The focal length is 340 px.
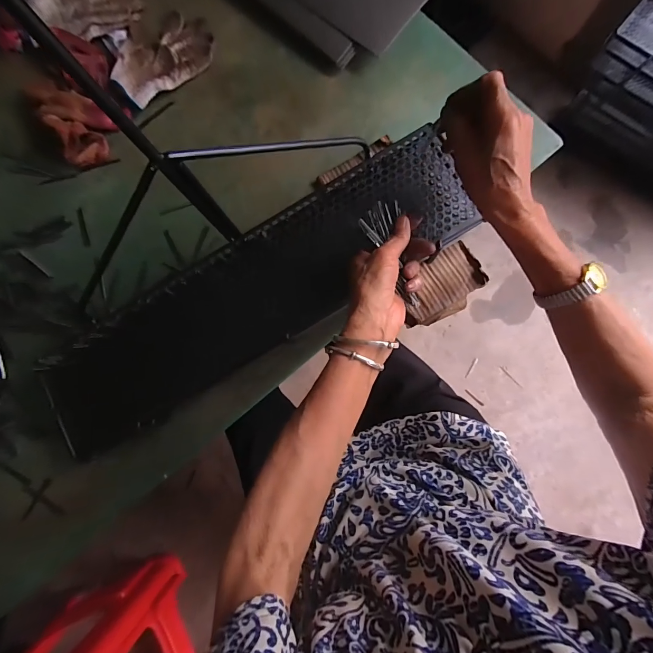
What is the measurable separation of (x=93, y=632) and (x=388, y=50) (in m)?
1.350

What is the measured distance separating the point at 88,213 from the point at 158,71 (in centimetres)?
25.3

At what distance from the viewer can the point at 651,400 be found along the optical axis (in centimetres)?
30.4

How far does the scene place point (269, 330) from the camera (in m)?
0.456

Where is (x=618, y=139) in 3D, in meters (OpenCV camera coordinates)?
(0.873, -0.560, 1.012)

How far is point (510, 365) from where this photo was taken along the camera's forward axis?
104.7 cm

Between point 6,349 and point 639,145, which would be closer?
point 6,349

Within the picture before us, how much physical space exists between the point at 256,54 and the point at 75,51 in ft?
0.935

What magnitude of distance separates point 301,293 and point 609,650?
15.30 inches

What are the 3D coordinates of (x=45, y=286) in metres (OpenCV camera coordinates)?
(-0.424, -0.060, 0.518)

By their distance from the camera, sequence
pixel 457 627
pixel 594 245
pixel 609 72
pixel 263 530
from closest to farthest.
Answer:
pixel 457 627 < pixel 263 530 < pixel 609 72 < pixel 594 245

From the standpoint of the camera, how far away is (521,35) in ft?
3.919

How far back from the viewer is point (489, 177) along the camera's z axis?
0.318 metres

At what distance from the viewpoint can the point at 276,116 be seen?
1.748 ft

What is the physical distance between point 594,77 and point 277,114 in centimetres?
94.4

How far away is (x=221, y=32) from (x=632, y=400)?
2.424 ft

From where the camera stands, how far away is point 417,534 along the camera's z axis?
0.290 m

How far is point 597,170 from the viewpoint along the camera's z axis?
1.125m

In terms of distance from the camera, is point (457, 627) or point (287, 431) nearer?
point (457, 627)

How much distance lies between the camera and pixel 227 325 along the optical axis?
17.90 inches

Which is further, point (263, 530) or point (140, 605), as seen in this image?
point (140, 605)

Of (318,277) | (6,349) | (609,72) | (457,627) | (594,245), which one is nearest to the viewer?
(457,627)

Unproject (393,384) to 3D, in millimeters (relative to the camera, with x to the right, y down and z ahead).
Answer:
(103, 90, 531)
